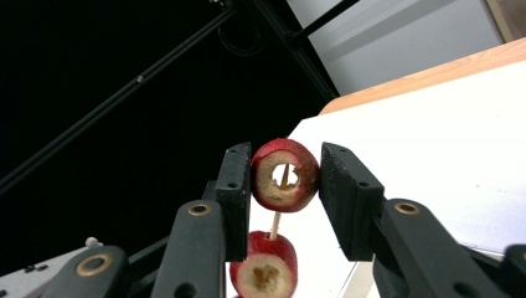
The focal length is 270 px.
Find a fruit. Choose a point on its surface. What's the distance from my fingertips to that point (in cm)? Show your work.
Where the fingertips would meet: pixel (283, 169), depth ≈ 11.2 cm
Fruit: pixel (287, 199), depth ≈ 8.9 cm
Ahead = object depth − fingertip depth = 8.9 − 11.2 = -2.3 cm
Right of the fingertips ≈ -0.1 cm
Down from the fingertips ≈ 0.8 cm
Straight-line distance = √(ahead² + right² + down²) = √((-2.3)² + (-0.1)² + 0.8²) = 2.4 cm
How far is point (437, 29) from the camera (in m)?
1.268
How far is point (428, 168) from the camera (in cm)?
25.8
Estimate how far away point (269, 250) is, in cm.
10.1
